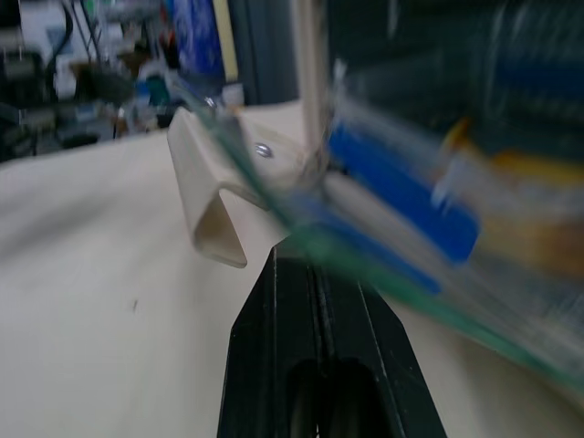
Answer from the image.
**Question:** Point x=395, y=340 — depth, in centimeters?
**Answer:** I'd say 6.2 centimeters.

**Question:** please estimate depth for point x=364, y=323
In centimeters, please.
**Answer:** 6.3 centimeters from the camera.

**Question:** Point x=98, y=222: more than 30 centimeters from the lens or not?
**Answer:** Yes.

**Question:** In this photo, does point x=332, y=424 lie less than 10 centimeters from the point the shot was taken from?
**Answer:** Yes.

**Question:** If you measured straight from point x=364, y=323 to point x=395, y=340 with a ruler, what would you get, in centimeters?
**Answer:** 0.6 centimeters or so.

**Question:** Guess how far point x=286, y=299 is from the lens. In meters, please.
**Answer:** Around 0.066 meters.

